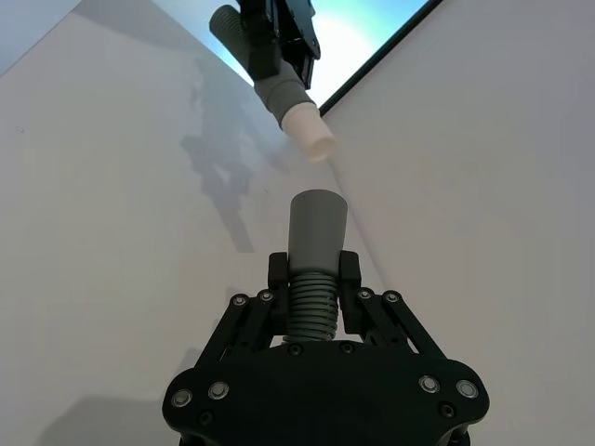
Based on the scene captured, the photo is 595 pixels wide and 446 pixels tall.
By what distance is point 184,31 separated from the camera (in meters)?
0.667

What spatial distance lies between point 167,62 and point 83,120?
24.6 centimetres

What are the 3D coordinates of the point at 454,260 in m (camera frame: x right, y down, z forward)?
(0.283, 0.069, 0.666)

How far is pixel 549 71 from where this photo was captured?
67.1 cm

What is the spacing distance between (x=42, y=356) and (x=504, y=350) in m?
0.590

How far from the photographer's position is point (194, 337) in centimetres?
24.5

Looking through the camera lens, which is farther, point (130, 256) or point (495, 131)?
point (495, 131)

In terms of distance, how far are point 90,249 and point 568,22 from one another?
2.840 ft

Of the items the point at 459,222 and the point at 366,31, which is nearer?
the point at 459,222

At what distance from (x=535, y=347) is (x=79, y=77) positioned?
0.669 meters

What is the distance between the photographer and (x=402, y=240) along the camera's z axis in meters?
0.760

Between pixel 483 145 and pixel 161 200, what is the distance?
2.112 ft

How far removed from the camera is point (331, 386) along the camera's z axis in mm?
111

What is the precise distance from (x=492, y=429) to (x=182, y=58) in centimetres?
72.9

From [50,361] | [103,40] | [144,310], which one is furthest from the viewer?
[103,40]

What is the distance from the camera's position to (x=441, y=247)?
2.280ft

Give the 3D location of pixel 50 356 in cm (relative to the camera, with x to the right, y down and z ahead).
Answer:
(-12.7, 6.8, 18.5)

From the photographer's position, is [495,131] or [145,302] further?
[495,131]

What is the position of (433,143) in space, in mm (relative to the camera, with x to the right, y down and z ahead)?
(296, -175, 804)

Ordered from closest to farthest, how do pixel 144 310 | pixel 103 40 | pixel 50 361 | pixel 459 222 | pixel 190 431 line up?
1. pixel 190 431
2. pixel 50 361
3. pixel 144 310
4. pixel 103 40
5. pixel 459 222

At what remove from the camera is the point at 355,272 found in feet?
0.540

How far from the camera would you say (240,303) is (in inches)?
5.94

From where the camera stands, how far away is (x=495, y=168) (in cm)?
68.3
